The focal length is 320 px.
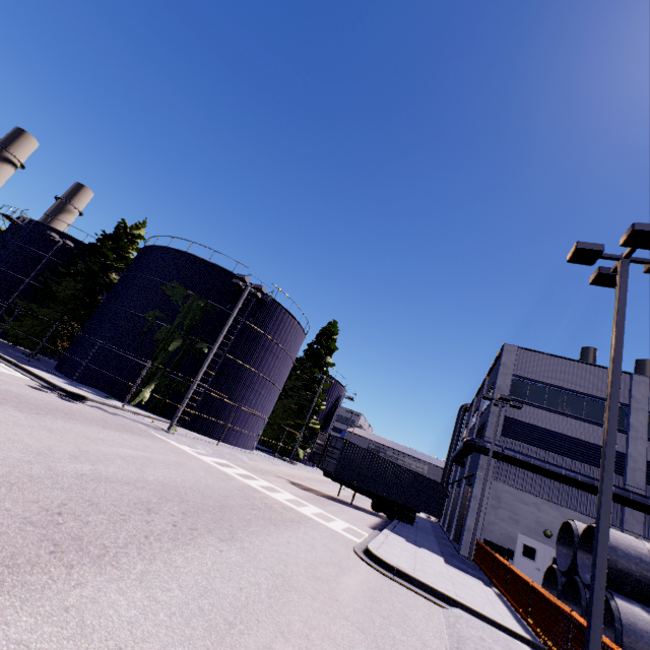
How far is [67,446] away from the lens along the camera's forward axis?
8.53m

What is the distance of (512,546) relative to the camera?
20.1 metres

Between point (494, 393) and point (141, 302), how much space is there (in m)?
27.6

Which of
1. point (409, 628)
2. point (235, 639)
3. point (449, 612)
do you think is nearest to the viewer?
point (235, 639)

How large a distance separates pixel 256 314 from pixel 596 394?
2577cm

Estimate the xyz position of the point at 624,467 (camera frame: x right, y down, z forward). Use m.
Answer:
(18.87, 9.00, 20.50)

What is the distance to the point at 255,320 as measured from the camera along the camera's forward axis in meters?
27.2

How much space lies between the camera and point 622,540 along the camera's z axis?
10297mm

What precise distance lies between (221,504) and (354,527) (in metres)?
8.10

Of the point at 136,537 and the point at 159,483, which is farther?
the point at 159,483

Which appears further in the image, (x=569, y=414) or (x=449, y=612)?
(x=569, y=414)

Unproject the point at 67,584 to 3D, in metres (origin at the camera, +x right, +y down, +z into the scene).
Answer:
(-2.92, 2.94, 3.69)

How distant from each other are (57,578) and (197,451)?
46.3ft

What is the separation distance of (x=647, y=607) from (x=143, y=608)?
1331cm

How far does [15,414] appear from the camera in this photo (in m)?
9.30

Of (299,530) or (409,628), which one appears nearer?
(409,628)

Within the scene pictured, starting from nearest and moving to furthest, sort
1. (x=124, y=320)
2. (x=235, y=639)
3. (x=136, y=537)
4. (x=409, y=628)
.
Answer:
(x=235, y=639), (x=136, y=537), (x=409, y=628), (x=124, y=320)

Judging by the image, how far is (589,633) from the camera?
5.88 meters

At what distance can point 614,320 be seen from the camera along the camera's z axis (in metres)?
8.19

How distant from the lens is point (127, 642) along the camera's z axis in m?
3.26

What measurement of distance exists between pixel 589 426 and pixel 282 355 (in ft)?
77.4

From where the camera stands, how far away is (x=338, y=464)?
69.9 ft

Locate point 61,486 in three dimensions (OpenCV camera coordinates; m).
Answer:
(-4.90, 3.01, 6.04)
